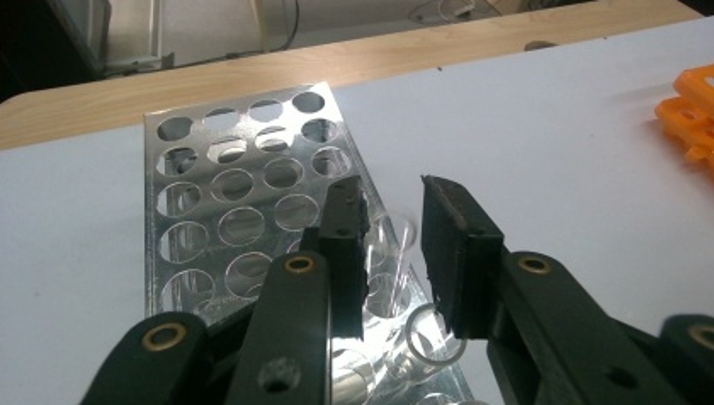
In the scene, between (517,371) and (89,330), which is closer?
(517,371)

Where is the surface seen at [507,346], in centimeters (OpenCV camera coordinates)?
(3.1, 2.9, 7.5)

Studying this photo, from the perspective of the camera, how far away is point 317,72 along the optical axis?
374mm

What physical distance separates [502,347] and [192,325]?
60 mm

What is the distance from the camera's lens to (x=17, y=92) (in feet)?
3.497

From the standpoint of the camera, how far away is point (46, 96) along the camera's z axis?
1.134 ft

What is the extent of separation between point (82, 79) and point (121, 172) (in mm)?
1199

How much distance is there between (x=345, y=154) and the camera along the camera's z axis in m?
0.183

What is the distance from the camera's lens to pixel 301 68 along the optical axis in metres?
0.377

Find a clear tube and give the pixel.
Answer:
(402, 254)

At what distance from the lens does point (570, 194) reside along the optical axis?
266mm

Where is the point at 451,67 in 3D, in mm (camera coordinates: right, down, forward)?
(90, -129, 352)

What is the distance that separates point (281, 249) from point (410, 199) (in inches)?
5.09

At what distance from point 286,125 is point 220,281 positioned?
0.294 feet

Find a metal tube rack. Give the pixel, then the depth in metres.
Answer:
[242, 203], 0.163 metres

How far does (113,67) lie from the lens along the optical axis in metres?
1.432

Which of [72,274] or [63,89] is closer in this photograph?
[72,274]

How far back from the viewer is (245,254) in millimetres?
149

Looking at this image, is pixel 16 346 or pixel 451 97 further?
pixel 451 97
